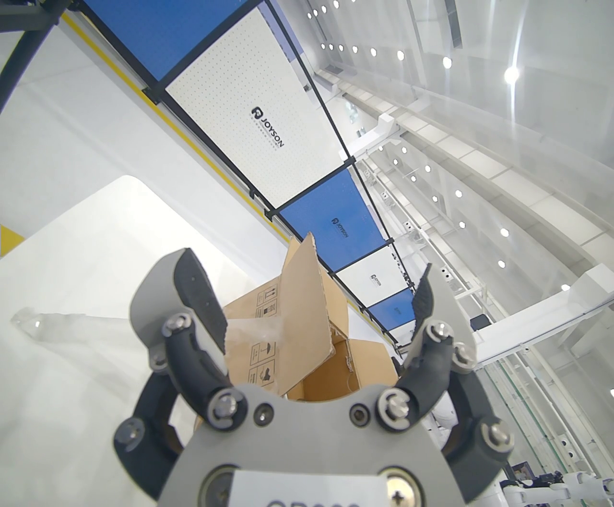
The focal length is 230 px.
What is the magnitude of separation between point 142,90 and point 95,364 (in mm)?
2269

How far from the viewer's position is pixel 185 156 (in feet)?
5.826

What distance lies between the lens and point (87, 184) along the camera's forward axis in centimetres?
97.2

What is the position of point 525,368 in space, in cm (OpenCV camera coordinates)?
(646.3, 350.1, 651.7)

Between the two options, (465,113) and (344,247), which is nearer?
(344,247)

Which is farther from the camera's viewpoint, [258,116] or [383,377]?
[258,116]

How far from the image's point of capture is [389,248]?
3.361m

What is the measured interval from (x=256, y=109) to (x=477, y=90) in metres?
7.526

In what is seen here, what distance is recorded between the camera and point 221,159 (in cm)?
219.8

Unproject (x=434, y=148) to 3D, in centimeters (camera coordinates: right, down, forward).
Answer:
(454.0, -392.2, 840.2)

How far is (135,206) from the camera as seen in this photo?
42.8 centimetres

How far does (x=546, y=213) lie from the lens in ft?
18.691

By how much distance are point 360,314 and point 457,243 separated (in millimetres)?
6108

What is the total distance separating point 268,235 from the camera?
8.037 ft

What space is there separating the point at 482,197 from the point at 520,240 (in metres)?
1.780

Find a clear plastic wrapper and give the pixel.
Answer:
[43, 322]

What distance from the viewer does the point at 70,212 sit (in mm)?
318

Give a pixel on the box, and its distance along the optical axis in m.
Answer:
(307, 317), 0.295 m

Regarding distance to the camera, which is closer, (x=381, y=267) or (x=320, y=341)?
(x=320, y=341)
